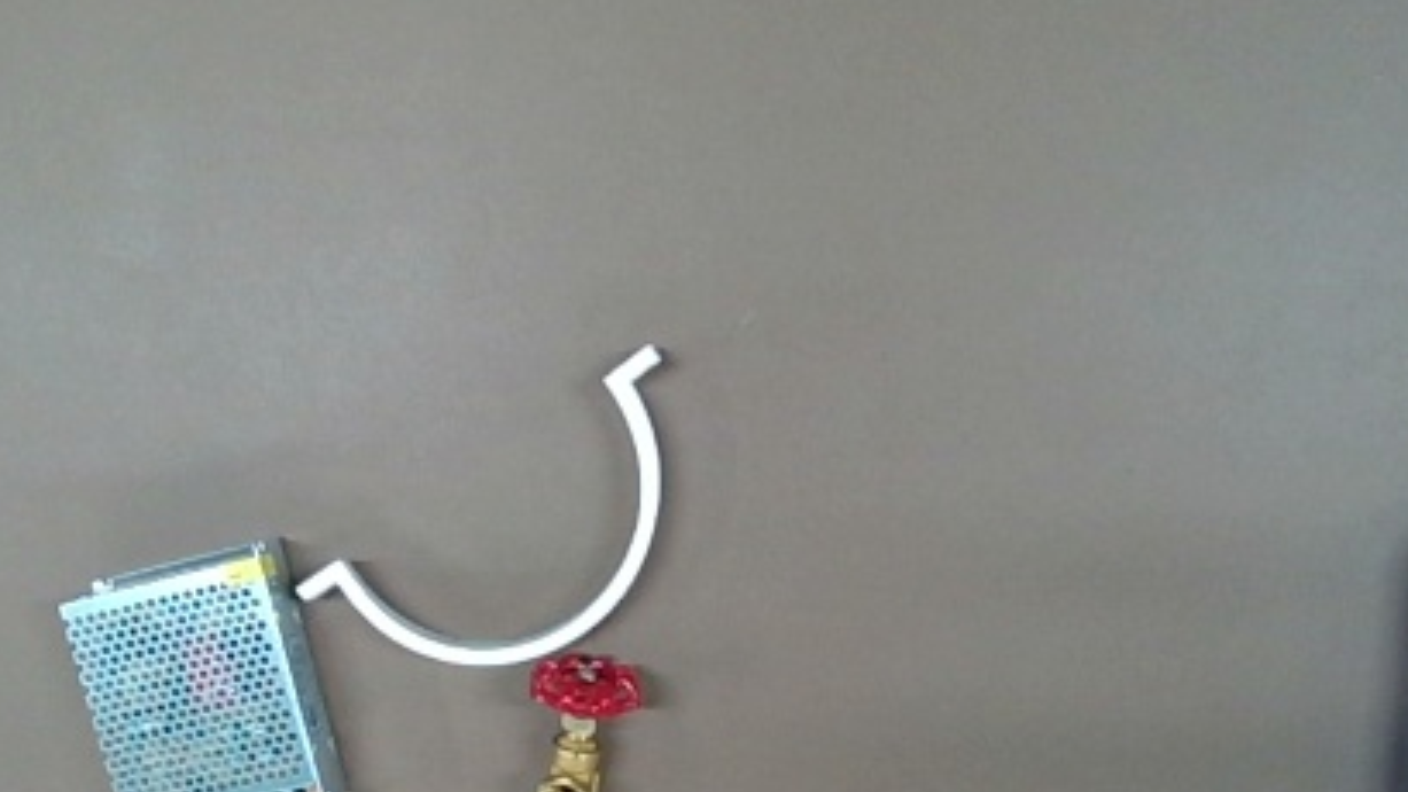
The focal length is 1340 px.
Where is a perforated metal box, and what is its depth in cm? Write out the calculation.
Location: (194, 655)
Edge pixels: (94, 724), (314, 668)
Span in the image = sqrt((314 - 94)**2 + (724 - 668)**2) = 227 px
Real span ~ 10.5 cm
Distance from the camera = focal length * real span / span in the image = 1340 * 10.5 / 227 = 62.0 cm
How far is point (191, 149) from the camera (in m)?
0.618
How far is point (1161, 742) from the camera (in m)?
0.619
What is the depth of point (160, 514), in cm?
64.3
